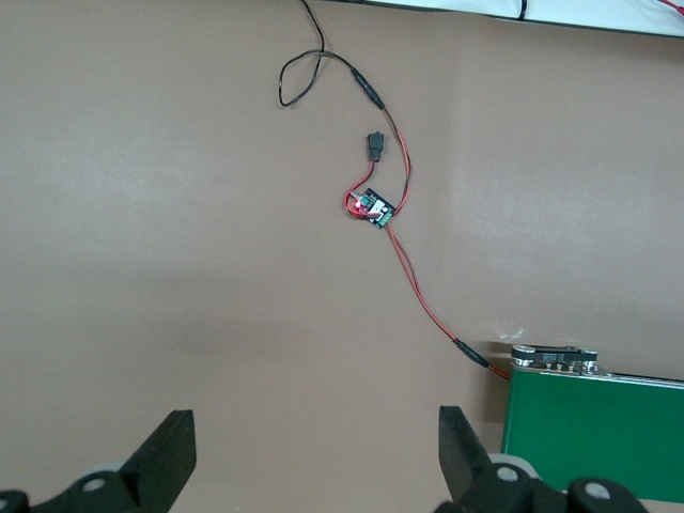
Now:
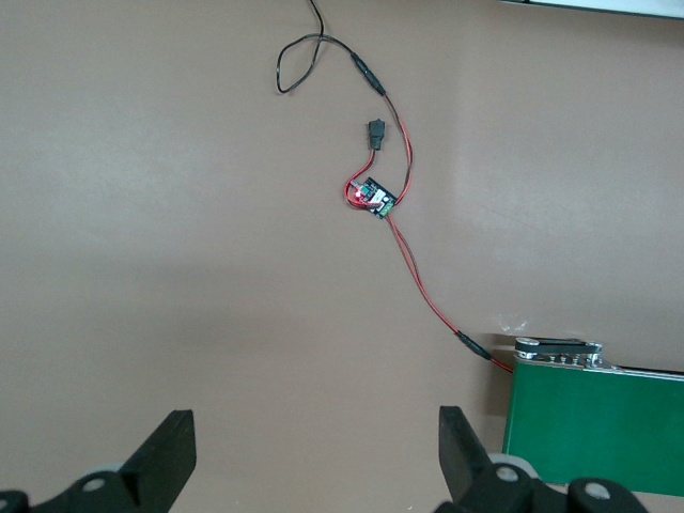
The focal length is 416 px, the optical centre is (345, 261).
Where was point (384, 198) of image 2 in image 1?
[383, 208]
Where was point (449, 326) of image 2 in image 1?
[447, 334]
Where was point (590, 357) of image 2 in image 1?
[586, 364]
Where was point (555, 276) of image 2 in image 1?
[550, 285]
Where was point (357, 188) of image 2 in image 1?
[357, 199]
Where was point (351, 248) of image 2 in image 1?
[350, 257]
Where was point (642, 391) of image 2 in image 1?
[637, 398]
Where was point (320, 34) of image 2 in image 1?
[321, 50]
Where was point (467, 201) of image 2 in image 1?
[464, 211]
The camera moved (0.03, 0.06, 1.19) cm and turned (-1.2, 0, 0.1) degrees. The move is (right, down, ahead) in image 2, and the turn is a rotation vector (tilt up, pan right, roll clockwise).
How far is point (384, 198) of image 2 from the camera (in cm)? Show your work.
In image 1: (383, 208)
Lens distortion: small
Corrected for the turn = (383, 208) rotated by (1.2, 0, -0.1) degrees = (383, 199)
Parallax in x = 383 - 384 = -1 px, too small to triangulate
Estimated depth: about 55.2 cm
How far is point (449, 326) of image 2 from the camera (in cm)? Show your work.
In image 1: (447, 334)
Lens distortion: small
Corrected for the turn = (447, 334) rotated by (1.2, 0, -0.1) degrees = (447, 325)
Parallax in x = 447 - 449 = -2 px, too small to triangulate
Estimated depth: about 57.5 cm
